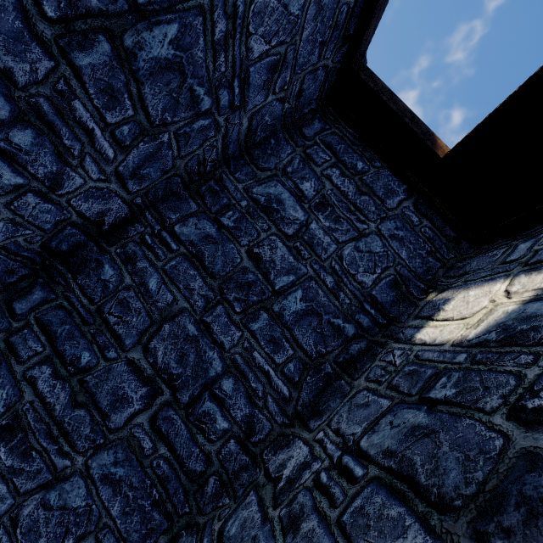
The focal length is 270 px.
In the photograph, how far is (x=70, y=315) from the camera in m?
2.82

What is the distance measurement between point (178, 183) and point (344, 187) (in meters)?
2.14

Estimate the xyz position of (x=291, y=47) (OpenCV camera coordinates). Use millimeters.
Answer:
(200, -2250, 2723)

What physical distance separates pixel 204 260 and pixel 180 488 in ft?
7.34

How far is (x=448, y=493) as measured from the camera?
1127 millimetres

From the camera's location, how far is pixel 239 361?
289 cm

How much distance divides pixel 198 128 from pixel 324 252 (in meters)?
1.96

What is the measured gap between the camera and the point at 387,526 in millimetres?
1188

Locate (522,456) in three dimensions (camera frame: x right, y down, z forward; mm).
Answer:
(973, 716, 1054)

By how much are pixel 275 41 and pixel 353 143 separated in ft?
5.93

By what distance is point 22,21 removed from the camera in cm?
139

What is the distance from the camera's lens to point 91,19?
156 cm

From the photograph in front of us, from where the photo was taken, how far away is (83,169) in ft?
7.55

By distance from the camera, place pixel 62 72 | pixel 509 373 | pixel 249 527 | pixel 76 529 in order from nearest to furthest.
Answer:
1. pixel 509 373
2. pixel 62 72
3. pixel 249 527
4. pixel 76 529

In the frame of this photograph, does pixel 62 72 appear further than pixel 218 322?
No

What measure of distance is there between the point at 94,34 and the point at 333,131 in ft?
10.1

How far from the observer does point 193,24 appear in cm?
194

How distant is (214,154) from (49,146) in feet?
5.57

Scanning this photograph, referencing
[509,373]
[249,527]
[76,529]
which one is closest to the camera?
[509,373]

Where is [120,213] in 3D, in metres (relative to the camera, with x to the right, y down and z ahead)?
(-1.69, -0.65, 3.02)

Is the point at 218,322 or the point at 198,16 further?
the point at 218,322

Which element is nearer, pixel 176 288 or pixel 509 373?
pixel 509 373

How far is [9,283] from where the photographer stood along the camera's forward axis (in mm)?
2748
